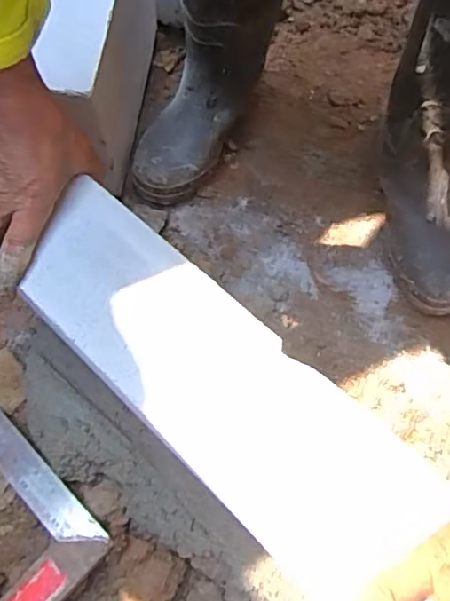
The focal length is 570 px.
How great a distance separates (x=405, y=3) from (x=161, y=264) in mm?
673

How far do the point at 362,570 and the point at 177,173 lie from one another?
1.540 ft

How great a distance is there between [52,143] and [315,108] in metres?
0.475

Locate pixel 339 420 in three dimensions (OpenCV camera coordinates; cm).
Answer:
(12.0, 12.5, 59.9)

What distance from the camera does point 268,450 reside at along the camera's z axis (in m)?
0.565

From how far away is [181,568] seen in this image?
540 mm

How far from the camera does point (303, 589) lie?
51.0 centimetres

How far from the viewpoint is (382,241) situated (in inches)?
26.65

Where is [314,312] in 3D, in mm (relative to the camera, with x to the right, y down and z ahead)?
(102, 13, 647)

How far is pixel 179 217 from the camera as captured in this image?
0.702 m

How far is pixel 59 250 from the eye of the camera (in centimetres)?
43.4

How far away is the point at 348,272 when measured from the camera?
0.658 m

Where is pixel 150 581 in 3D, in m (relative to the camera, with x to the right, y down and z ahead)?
(-0.066, 0.249, 0.512)

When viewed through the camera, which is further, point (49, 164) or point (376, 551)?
point (376, 551)

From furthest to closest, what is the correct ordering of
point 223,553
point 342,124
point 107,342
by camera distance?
point 342,124 → point 223,553 → point 107,342

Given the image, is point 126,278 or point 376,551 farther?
point 376,551

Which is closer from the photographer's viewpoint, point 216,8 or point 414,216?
point 216,8

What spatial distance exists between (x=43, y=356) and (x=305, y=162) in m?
0.401

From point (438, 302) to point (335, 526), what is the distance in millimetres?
254

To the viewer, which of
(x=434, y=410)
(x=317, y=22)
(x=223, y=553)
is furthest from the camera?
(x=317, y=22)

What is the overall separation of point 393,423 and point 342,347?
0.095 metres

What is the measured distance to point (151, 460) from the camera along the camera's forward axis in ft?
1.815

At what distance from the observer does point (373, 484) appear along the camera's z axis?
576 mm
